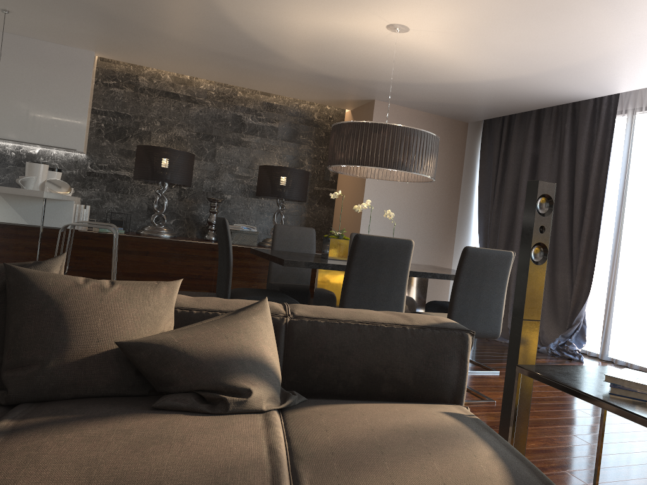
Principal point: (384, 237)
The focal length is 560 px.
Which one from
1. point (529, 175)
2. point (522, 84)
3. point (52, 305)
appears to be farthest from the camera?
point (529, 175)

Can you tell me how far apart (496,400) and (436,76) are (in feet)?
9.86

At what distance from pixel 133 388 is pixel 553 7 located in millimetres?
3189

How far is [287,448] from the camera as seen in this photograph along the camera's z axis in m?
1.37

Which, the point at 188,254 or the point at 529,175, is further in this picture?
the point at 529,175

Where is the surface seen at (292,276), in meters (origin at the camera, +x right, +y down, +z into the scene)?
(-0.79, 0.34, 4.73)

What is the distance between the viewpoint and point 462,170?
22.9 ft

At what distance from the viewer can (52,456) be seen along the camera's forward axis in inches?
45.6

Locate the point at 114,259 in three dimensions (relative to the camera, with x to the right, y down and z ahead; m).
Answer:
(-2.08, 0.18, 4.28)

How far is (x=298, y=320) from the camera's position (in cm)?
191

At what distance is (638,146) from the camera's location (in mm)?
5381

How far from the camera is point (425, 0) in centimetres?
357

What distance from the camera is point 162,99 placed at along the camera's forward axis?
629 centimetres

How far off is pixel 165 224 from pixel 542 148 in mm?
4208

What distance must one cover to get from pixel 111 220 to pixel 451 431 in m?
5.26

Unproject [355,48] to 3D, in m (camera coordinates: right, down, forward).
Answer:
(-0.24, -1.58, 4.66)

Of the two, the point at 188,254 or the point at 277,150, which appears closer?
the point at 188,254

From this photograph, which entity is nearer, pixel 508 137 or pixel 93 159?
pixel 93 159

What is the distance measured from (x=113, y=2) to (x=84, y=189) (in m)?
2.48

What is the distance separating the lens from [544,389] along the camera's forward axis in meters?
4.01

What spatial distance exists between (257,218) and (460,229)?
2530mm

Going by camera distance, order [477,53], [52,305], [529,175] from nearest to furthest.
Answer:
1. [52,305]
2. [477,53]
3. [529,175]

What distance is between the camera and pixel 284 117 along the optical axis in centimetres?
688
